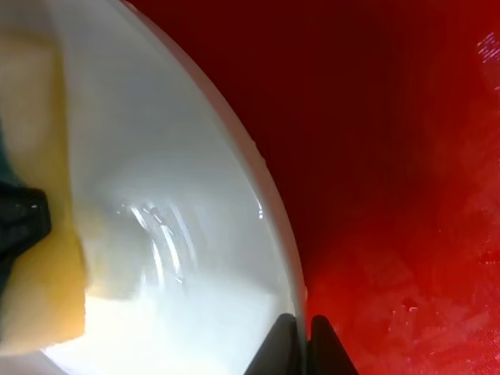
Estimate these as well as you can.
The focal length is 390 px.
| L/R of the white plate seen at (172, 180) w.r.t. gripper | Left. |
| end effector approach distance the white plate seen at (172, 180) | 3.0cm. |
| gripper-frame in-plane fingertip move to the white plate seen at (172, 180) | 3.7cm to the left, 2.7cm up. |
